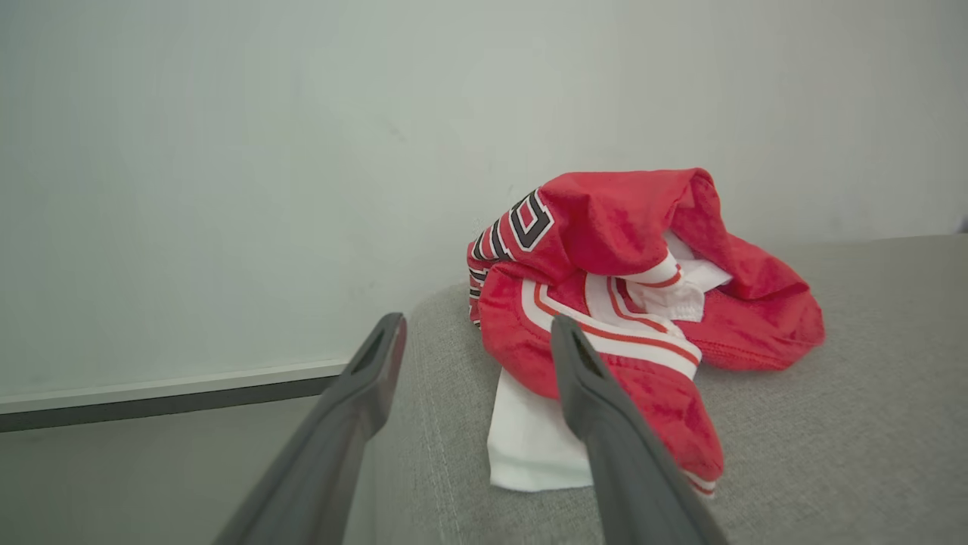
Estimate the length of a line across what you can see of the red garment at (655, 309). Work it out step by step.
True size ≈ 14.7 cm
Edge pixels: (516, 204), (736, 370)
Apparent size = sqrt((736 - 516)^2 + (370 - 204)^2) = 276 px
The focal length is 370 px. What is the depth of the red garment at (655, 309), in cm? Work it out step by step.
Distance = focal length * true size / apparent size = 370 * 14.7 / 276 = 19.7 cm
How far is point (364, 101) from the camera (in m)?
0.434
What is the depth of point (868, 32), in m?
0.528
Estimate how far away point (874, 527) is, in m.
0.131
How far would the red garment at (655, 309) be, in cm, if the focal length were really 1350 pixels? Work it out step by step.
Distance = focal length * true size / apparent size = 1350 * 14.7 / 276 = 71.9 cm
